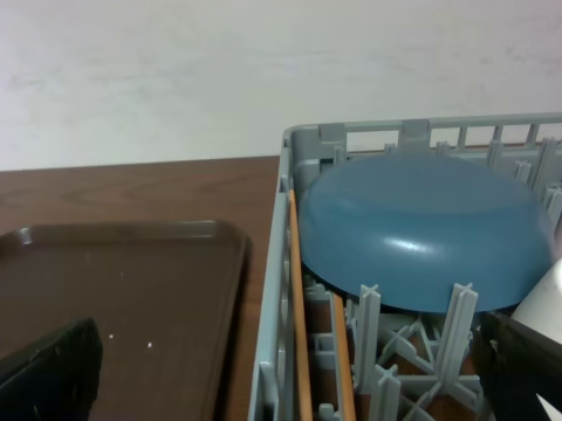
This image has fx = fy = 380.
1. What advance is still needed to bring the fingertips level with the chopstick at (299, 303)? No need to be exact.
5 inches
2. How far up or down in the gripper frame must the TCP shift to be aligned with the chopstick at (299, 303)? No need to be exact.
Down: 4 inches
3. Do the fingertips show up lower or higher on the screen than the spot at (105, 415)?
Higher
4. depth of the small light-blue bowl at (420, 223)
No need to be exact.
9 inches
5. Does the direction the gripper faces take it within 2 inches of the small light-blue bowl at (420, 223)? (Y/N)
N
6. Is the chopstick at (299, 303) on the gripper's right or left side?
Right
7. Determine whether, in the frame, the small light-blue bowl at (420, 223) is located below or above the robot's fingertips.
Above
